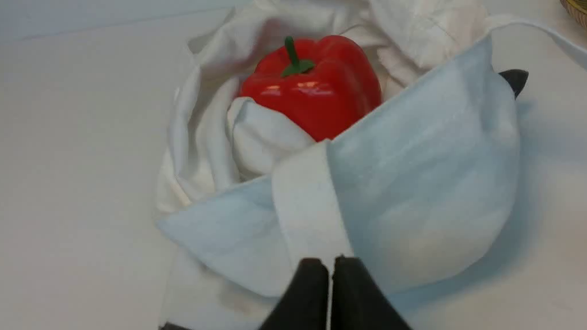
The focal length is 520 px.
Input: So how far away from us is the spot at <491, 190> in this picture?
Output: 23.1 cm
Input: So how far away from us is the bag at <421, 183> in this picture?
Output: 22.3 cm
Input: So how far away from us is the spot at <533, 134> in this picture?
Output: 34.0 cm
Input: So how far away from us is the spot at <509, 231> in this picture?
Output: 28.2 cm
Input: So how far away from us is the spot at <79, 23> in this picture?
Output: 55.1 cm
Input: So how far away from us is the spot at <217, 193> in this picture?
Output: 22.1 cm
